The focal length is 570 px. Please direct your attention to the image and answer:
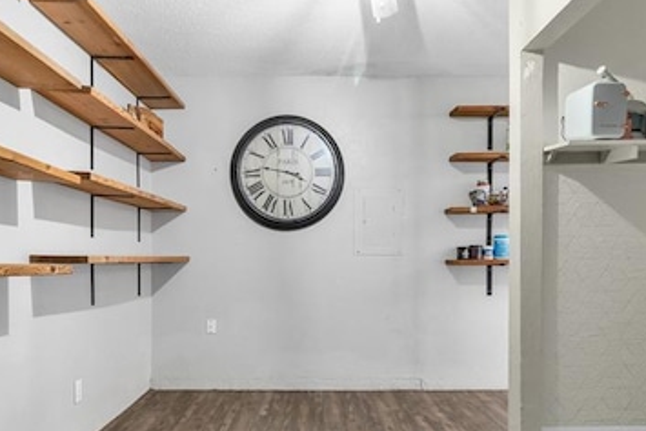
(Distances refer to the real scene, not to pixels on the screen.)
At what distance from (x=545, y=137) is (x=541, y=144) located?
9 cm

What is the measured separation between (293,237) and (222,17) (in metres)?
1.70

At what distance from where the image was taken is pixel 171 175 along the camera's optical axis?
14.8ft

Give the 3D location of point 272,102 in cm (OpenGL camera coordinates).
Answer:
(-40, 86, -454)

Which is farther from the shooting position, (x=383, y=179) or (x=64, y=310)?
(x=383, y=179)

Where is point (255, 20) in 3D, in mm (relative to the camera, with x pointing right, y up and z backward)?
(-401, 1131, -3493)

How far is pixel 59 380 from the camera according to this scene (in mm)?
2804

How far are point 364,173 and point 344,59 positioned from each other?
0.87 m

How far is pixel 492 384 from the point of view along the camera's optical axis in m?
4.40

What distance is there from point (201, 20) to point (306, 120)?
1.25 meters

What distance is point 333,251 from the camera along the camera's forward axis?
4.45m

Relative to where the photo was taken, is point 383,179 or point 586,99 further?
point 383,179

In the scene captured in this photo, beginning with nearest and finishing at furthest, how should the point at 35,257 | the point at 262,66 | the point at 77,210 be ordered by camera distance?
1. the point at 35,257
2. the point at 77,210
3. the point at 262,66

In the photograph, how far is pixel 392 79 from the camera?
4586mm

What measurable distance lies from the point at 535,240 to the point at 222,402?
95.4 inches

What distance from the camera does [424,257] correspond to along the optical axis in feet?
14.7

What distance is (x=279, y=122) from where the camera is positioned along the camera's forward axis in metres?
4.51

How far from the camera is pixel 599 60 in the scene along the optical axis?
3.00 meters

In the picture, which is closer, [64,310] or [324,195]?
[64,310]

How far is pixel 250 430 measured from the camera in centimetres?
337

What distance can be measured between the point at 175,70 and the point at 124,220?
127 centimetres

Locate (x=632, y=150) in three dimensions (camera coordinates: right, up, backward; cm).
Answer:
(141, 29, -270)

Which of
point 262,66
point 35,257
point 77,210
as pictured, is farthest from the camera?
point 262,66
